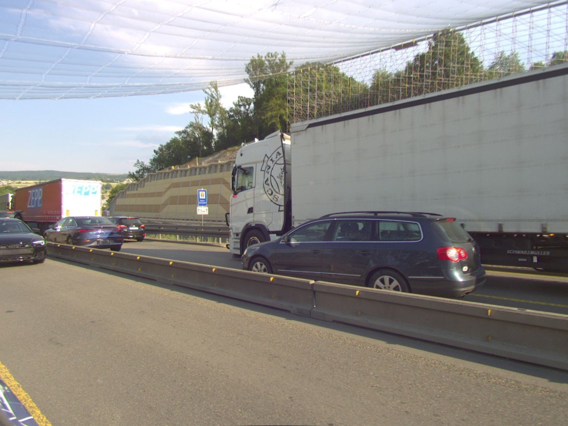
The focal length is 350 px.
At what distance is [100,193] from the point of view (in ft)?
82.4

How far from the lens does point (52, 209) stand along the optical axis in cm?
2481

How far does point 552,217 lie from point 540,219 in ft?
0.53

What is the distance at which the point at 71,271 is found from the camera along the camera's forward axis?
31.2 ft

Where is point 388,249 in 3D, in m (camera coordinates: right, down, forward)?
(1.56, 0.53, 5.34)

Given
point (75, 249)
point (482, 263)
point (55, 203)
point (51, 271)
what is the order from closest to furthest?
point (482, 263) < point (51, 271) < point (75, 249) < point (55, 203)

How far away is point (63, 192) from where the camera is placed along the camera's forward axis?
77.3 ft

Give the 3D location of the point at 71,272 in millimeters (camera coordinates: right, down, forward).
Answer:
(-5623, 1540, 9278)

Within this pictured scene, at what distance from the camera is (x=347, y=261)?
580 cm

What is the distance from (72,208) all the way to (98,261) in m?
16.5

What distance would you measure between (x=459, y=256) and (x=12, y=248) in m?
12.6

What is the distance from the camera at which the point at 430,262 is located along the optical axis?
4952mm

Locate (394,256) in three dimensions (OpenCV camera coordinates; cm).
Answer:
(163, 62, 527)

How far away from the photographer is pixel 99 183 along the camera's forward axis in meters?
25.4

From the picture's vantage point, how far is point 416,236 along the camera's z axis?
5.12m

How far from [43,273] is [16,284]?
1.64 metres

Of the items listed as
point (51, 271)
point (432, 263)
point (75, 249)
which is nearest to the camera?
point (432, 263)

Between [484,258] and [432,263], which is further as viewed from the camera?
[432,263]

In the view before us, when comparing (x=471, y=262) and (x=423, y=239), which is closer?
(x=471, y=262)

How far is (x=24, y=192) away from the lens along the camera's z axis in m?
30.3

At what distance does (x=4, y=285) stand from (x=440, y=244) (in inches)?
343

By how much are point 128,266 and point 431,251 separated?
286 inches
